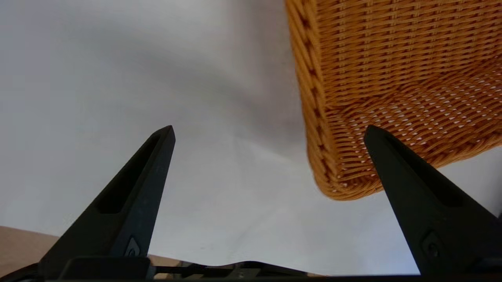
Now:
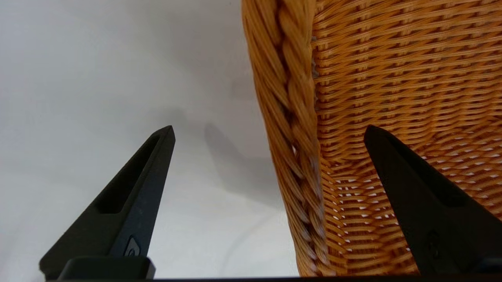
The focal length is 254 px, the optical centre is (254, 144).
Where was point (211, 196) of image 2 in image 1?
[230, 144]
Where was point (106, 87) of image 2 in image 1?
[159, 46]
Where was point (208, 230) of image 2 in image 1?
[227, 179]
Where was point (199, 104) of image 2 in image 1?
[225, 62]
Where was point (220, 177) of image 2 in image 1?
[238, 126]
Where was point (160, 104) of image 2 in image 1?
[197, 61]
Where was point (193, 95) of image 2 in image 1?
[221, 54]
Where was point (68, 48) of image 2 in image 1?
[136, 15]
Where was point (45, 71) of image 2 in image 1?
[118, 32]
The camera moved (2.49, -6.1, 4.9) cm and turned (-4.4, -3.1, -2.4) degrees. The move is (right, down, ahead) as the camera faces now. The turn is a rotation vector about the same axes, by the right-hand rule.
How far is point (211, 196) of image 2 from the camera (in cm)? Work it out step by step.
Match in image 1: (230, 144)
Lens distortion: small
Corrected for the turn = (230, 144) rotated by (4.4, 3.1, 2.4) degrees = (244, 124)
Parallax in y = 124 − 196 = -72 px
Pixels from centre = 124 − 144 = -20 px
Depth = (focal length × move down − pixels from centre × move ahead) / parallax = (254 × (-6.1) − (-20) × 4.9) / (-72) = (-1549.4 − (-98)) / (-72) = -1451.4 / (-72) = 20.2 cm
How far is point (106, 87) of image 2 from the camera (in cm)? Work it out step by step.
Match in image 1: (159, 46)
Lens distortion: small
Corrected for the turn = (159, 46) rotated by (4.4, 3.1, 2.4) degrees = (176, 21)
Parallax in x = 176 − 106 = 70 px
Pixels from centre = 176 − 254 = -78 px
Depth = (focal length × move right − pixels from centre × move ahead) / parallax = (254 × 2.49 − (-78) × 4.9) / 70 = (632.46 − (-382.2)) / 70 = 1014.66 / 70 = 14.5 cm
